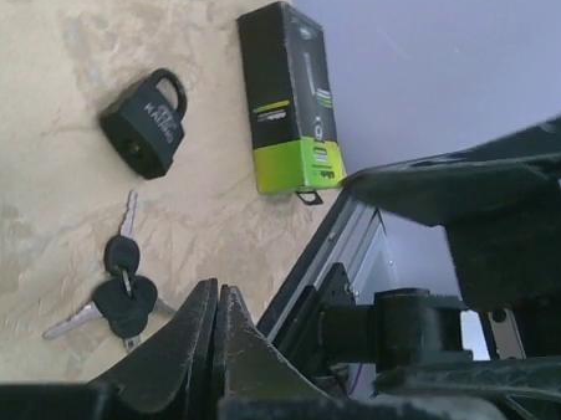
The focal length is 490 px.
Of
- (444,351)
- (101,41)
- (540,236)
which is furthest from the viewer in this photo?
(444,351)

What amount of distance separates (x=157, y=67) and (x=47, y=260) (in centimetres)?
18.1

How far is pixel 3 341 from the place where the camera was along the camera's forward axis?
243mm

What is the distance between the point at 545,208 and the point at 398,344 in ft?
0.963

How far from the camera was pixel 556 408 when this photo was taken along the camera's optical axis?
0.174 m

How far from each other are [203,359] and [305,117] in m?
0.413

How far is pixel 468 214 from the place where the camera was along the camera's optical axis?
202mm

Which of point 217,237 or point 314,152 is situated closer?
point 217,237

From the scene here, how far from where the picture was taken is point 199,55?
1.413 ft

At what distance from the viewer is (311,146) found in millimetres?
487

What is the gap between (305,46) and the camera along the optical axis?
505 millimetres

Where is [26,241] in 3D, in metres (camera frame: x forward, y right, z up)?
(0.263, -0.143, -0.018)

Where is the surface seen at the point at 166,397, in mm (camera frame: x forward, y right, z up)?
(67, -16, -26)

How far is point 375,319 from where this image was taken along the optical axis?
1.639 ft

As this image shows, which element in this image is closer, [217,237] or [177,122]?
[177,122]

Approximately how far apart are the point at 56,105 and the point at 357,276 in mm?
481

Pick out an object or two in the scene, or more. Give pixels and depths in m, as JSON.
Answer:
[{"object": "black padlock", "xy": [144, 124], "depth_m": 0.319}, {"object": "key", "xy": [125, 286], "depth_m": 0.308}]

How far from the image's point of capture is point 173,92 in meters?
0.391
